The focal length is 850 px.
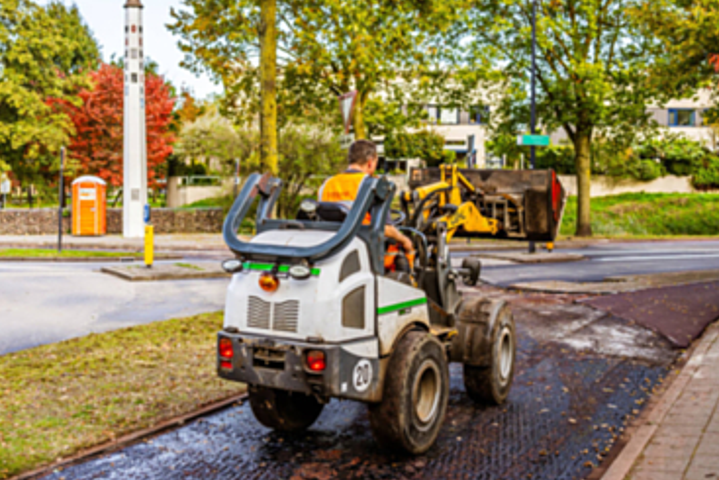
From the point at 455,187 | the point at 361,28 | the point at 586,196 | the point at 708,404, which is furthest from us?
the point at 586,196

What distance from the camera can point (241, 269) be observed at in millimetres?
5825

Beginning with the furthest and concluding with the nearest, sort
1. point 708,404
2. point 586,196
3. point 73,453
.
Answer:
point 586,196 > point 708,404 > point 73,453

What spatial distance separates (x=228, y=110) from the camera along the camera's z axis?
30.1 meters

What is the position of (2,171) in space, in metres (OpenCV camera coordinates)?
(-17.04, -3.27, 39.64)

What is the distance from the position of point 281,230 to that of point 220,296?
8598 mm

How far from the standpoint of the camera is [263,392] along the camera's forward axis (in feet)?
20.4

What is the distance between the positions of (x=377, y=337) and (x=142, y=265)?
1488 cm

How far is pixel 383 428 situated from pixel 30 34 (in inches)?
1566

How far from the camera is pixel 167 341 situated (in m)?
9.86

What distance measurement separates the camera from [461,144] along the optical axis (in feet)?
178

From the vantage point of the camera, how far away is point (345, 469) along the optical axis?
5.69 meters

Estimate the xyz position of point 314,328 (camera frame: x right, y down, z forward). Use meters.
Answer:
(-0.29, 0.57, 5.44)

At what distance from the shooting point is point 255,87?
29.9 meters

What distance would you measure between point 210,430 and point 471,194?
159 inches

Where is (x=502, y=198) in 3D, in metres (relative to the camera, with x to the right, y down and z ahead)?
(1.55, -0.44, 9.39)

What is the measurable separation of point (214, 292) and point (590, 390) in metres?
8.31

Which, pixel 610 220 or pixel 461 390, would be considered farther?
pixel 610 220

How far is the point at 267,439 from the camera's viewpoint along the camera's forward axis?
631 centimetres

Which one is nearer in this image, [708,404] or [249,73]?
[708,404]

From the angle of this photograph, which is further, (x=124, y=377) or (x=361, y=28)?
(x=361, y=28)

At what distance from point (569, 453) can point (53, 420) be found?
3911 millimetres

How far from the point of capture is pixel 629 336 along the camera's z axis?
11045mm
